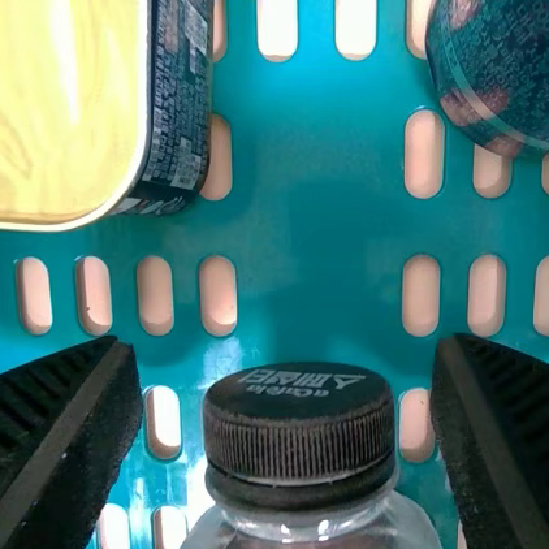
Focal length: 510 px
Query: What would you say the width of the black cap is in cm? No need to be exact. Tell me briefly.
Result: 4 centimeters, roughly.
